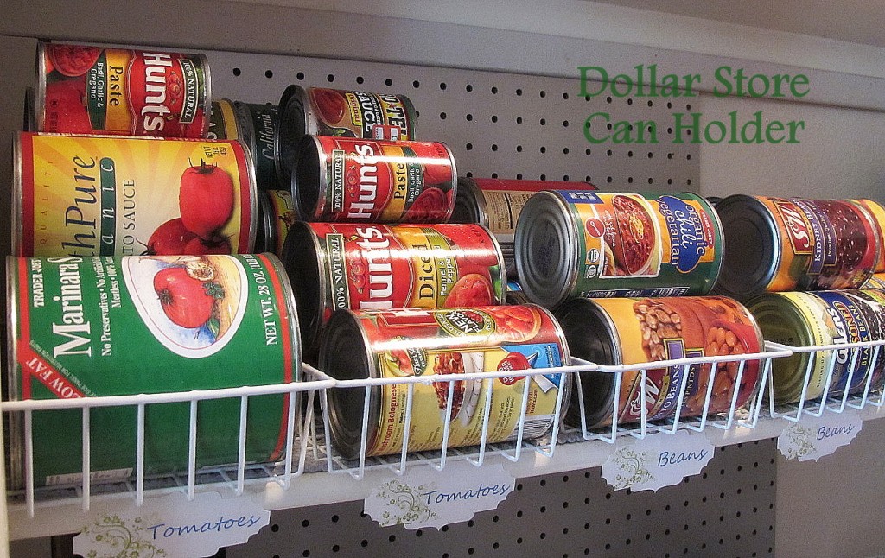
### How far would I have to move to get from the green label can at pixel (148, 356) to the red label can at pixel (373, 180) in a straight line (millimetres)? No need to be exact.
169

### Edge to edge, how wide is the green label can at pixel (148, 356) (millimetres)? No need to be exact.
94

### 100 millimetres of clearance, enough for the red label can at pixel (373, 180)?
Yes

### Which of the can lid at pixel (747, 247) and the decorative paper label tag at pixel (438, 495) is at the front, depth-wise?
decorative paper label tag

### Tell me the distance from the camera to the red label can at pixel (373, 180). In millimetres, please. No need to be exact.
617

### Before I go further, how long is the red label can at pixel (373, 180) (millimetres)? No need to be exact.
86

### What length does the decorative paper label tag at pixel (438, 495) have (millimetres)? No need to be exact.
73

